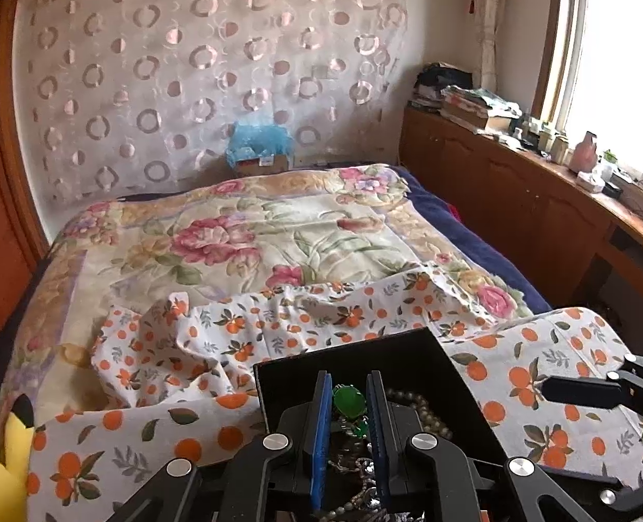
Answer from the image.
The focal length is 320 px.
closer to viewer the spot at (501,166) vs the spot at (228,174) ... The spot at (501,166).
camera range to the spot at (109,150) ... 146 cm.
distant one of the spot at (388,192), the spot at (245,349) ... The spot at (388,192).
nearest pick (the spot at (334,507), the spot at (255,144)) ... The spot at (334,507).
